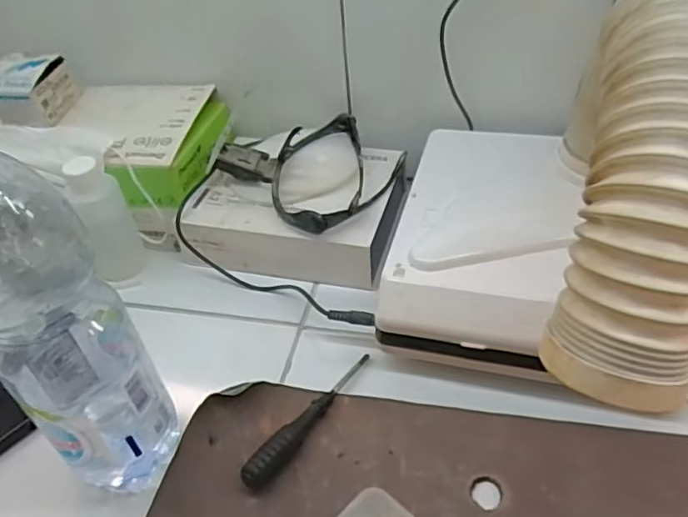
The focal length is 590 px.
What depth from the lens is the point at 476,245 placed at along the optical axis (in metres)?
0.393

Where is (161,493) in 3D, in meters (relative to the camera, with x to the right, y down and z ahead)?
(-0.108, 0.138, 0.348)

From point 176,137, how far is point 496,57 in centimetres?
26.8

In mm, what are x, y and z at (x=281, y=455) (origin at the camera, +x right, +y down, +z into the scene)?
(-37, 116, 347)

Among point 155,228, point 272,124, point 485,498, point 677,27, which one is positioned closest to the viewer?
point 677,27

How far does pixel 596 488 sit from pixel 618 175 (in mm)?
186

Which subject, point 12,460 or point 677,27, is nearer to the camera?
point 677,27

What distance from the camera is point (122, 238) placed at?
0.478 metres

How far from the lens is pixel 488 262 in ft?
1.249

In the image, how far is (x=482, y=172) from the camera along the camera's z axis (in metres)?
0.450

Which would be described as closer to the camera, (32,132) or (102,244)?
(102,244)

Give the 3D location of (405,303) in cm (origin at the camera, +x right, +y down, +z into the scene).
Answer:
(3.8, 2.8, 37.0)

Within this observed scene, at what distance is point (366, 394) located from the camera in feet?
1.278

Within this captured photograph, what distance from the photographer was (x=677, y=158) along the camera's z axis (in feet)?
0.741

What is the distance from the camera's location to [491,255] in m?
0.385

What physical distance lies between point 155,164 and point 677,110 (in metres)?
0.368

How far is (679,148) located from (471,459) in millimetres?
209

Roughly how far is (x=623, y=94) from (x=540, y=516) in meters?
0.221

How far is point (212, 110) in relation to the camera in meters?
0.521

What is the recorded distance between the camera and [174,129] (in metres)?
0.494

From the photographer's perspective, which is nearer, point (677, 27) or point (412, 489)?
point (677, 27)

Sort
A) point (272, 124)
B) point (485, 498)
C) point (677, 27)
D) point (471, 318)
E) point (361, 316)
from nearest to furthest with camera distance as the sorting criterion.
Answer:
point (677, 27) < point (485, 498) < point (471, 318) < point (361, 316) < point (272, 124)

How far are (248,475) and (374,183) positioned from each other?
0.248 m
